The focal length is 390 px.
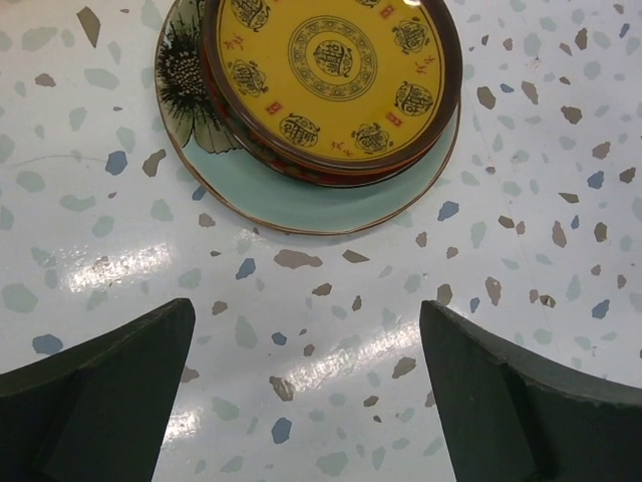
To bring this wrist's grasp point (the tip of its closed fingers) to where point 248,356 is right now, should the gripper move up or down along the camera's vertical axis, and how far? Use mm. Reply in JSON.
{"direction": "down", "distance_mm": 46}

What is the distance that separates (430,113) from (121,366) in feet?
0.685

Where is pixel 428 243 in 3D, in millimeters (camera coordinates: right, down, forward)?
(72, -1, 276)

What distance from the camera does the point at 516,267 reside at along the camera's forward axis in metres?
0.288

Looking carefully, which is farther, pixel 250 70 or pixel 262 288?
pixel 262 288

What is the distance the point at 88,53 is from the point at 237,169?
0.395 ft

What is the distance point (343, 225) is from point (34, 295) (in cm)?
18.5

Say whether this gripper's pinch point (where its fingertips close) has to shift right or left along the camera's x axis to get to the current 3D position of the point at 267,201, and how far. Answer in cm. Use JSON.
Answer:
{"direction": "left", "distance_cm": 2.8}

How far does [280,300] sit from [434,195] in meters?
0.132

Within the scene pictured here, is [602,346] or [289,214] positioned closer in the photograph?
[289,214]

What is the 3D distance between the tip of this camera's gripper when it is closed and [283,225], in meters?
0.094

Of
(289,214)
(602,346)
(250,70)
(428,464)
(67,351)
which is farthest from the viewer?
(602,346)

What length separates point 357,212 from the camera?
24.6 cm

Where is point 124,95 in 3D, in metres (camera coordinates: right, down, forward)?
(-0.129, -0.094, 0.246)

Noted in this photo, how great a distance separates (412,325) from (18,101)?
28.5 cm

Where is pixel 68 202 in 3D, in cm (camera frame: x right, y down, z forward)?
(-15.6, -2.5, 23.3)

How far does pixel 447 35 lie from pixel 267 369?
0.775ft

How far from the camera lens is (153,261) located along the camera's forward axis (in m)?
0.239

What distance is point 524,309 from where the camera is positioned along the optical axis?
28.6cm

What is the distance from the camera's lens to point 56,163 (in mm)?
234

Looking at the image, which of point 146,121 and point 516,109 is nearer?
point 146,121

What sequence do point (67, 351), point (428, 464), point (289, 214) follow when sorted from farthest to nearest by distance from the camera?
point (428, 464)
point (289, 214)
point (67, 351)

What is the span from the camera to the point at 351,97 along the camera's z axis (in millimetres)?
230

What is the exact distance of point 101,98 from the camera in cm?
24.3

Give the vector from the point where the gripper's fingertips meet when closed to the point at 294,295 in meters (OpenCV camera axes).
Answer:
(-0.013, 0.009, 0.106)

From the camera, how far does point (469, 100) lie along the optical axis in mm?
296

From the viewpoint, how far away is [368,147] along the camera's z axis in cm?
22.5
